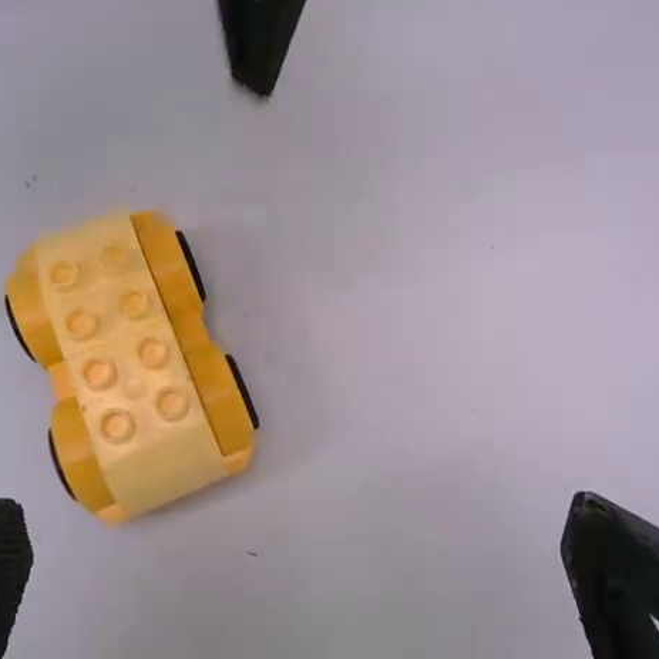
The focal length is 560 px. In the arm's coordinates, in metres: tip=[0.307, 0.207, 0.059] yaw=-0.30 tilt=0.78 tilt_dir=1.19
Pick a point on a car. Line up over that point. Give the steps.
Car: at (131, 363)
Going straight down, the gripper lands at: (271, 520)
Gap right in the image ≈ -0.041 m
Gap up in the image ≈ 0.043 m
Image right, in the arm's axes = (cos(yaw), sin(yaw)) = (cos(-0.30), sin(-0.30)) = (0.955, -0.296)
Image up, in the arm's axes = (-sin(yaw), cos(yaw)) = (0.296, 0.955)
Move = gap right × image right + gap up × image up = -0.041 × (0.955, -0.296) + 0.043 × (0.296, 0.955) = (-0.026, 0.053) m
Goal = tip + move = (0.307, 0.207) + (-0.026, 0.053) = (0.281, 0.260) m
Distance to move = √((-0.026)² + 0.053²) = 0.059 m
Lined up already (within 0.02 m)? 0.059 ≥ 0.02, so no
